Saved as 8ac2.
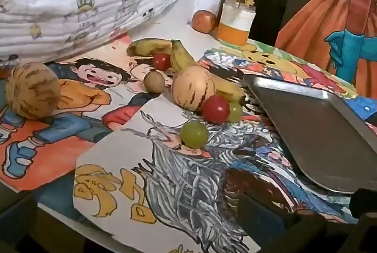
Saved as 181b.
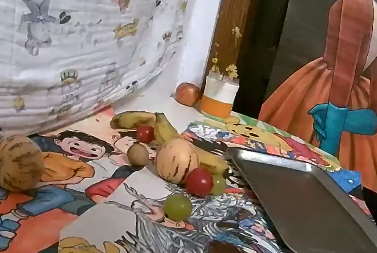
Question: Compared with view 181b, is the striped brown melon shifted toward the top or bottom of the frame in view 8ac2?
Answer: top

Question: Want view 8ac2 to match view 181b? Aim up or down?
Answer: up

